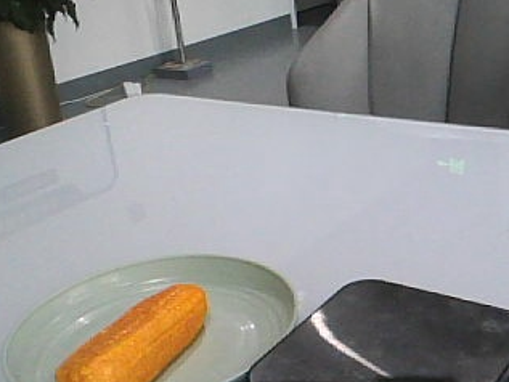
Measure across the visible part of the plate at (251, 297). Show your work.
Real size ≈ 19.0 cm
Edges: (8, 377), (296, 305)
Size in pixels = sqrt((296 - 8)^2 + (377 - 305)^2) = 297 px
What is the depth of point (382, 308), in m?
0.52
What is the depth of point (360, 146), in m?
0.93
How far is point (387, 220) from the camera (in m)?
0.73
